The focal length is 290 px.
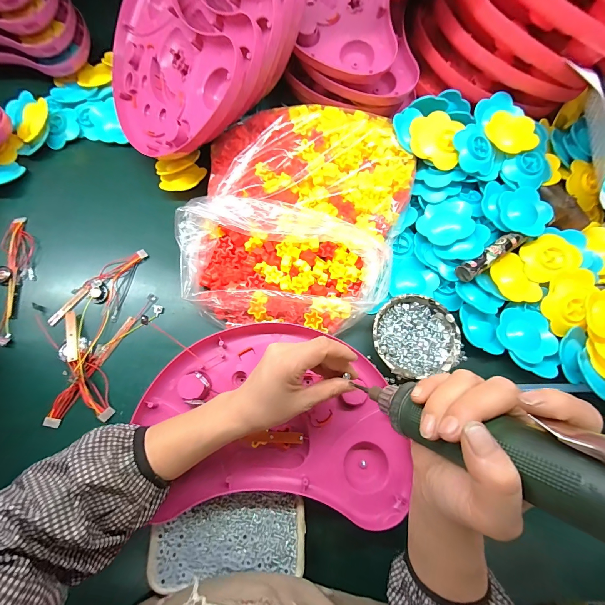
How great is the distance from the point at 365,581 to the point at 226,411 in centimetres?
27.1

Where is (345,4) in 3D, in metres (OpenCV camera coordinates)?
(0.070, -0.493, 0.480)

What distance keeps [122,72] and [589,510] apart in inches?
30.29

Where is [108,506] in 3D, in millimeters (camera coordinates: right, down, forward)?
(-170, 178, 254)

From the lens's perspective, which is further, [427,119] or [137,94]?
[137,94]

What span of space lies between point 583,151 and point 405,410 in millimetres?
588

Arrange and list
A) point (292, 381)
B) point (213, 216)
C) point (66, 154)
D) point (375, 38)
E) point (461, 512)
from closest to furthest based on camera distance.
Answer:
point (461, 512), point (292, 381), point (213, 216), point (375, 38), point (66, 154)

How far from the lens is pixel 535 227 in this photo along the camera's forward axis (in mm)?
442

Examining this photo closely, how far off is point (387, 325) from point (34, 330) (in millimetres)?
531

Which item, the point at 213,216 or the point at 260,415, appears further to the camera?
the point at 213,216

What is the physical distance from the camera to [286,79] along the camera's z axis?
49.9cm

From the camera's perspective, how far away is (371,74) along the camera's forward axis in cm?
44.2

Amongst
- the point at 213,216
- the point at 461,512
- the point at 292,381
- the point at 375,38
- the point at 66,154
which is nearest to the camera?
the point at 461,512

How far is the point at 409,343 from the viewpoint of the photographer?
0.41m

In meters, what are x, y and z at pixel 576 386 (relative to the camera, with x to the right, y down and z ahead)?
(0.384, 0.118, 0.407)

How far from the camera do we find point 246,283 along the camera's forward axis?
42.9 centimetres

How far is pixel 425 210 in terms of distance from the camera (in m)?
0.47

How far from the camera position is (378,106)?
0.48 m

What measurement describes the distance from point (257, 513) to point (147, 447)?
170 millimetres

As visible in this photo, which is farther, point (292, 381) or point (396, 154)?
point (396, 154)

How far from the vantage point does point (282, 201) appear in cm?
43.7

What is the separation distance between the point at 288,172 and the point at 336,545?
1.661 feet

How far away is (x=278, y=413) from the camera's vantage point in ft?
0.93
